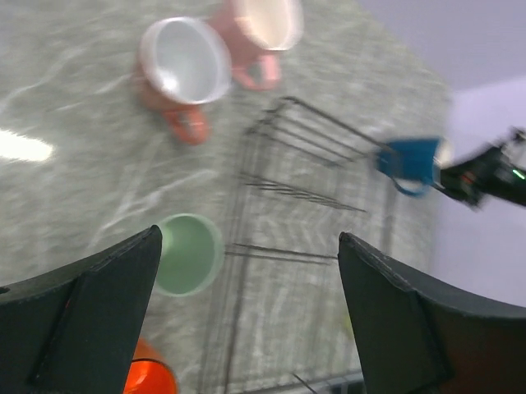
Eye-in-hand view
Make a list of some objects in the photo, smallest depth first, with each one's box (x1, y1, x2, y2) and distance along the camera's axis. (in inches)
pink mug: [208, 0, 303, 90]; 13.3 in
orange cup: [124, 338, 178, 394]; 13.6 in
green cup: [155, 213, 224, 297]; 14.0 in
pink mug: [132, 17, 232, 144]; 14.1 in
black wire dish rack: [198, 97, 394, 394]; 21.3 in
blue mug: [376, 137, 452, 197]; 21.5 in

